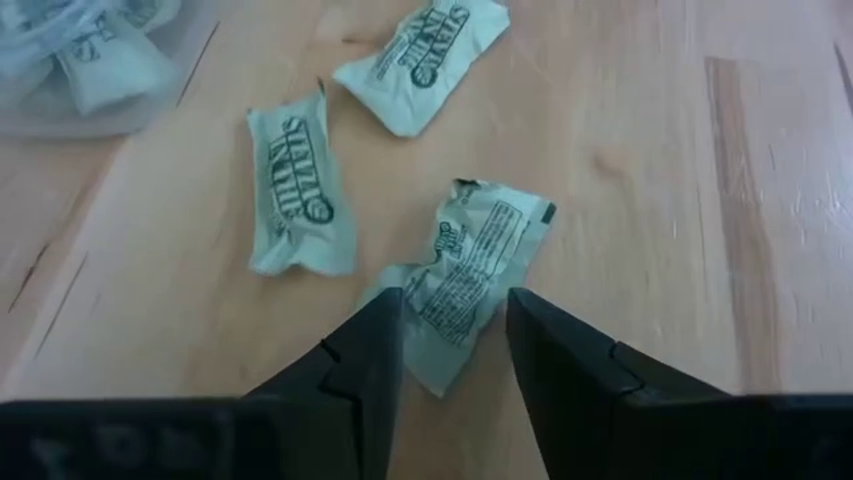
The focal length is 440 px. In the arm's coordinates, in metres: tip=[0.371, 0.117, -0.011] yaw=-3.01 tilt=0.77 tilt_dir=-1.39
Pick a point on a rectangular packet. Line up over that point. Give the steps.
Rectangular packet: at (401, 80)
Spot straight below the gripper: (464, 312)
Offset right in the image ≈ -0.017 m
Offset up in the image ≈ 0.069 m
Image right, in the arm's axes = (cos(yaw), sin(yaw)) = (cos(-3.01), sin(-3.01)) = (-0.991, -0.131)
Image up, in the arm's axes = (-sin(yaw), cos(yaw)) = (0.131, -0.991)
Move = offset right × image right + offset up × image up = -0.017 × (-0.991, -0.131) + 0.069 × (0.131, -0.991) = (0.026, -0.066) m
Target = tip + move = (0.371, 0.117) + (0.026, -0.066) = (0.397, 0.051) m
Length of the move = √(0.026² + (-0.066)²) = 0.071 m
Lined up before moving (within 0.02 m)? 0.071 ≥ 0.02, so no
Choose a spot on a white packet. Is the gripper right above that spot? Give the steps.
White packet: at (116, 67)
Spot straight below the gripper: (464, 312)
Offset right in the image ≈ -0.097 m
Offset up in the image ≈ 0.066 m
Image right, in the arm's axes = (cos(yaw), sin(yaw)) = (cos(-3.01), sin(-3.01)) = (-0.991, -0.131)
Image up, in the arm's axes = (-sin(yaw), cos(yaw)) = (0.131, -0.991)
Move = offset right × image right + offset up × image up = -0.097 × (-0.991, -0.131) + 0.066 × (0.131, -0.991) = (0.105, -0.053) m
Target = tip + move = (0.371, 0.117) + (0.105, -0.053) = (0.476, 0.064) m
Length of the move = √(0.105² + (-0.053)²) = 0.118 m
Lined up (within 0.02 m)? 0.118 ≥ 0.02, so no
